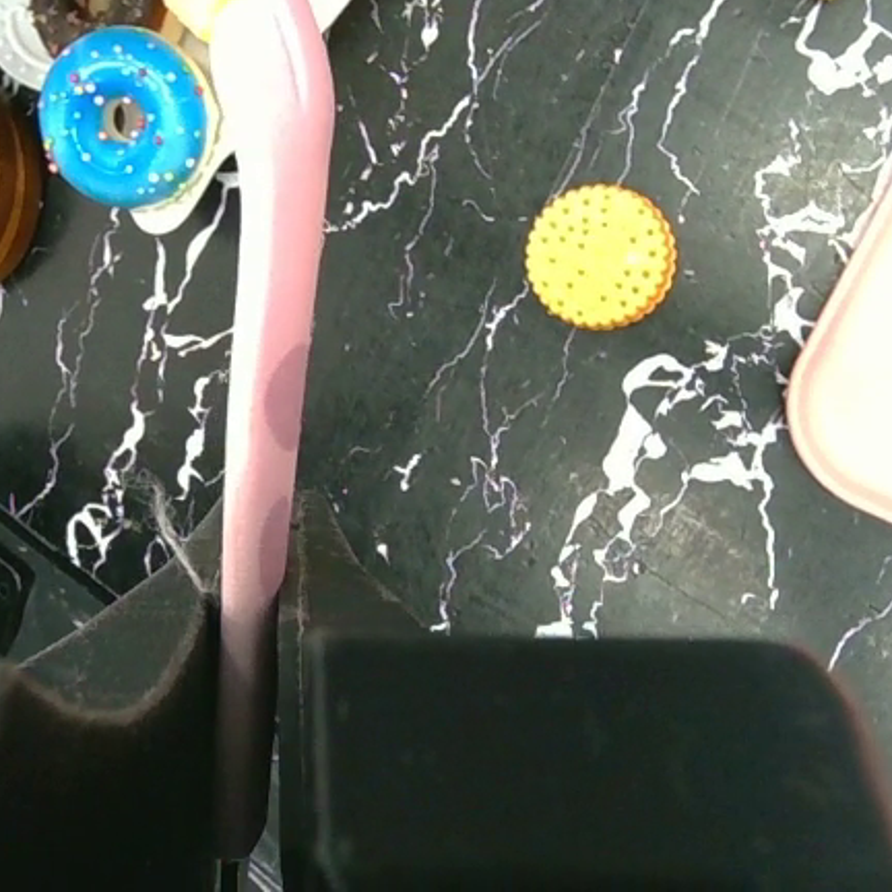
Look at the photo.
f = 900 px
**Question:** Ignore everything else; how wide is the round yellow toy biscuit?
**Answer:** Approximately 4.8 centimetres

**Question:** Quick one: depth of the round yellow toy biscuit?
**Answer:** Approximately 29.8 centimetres

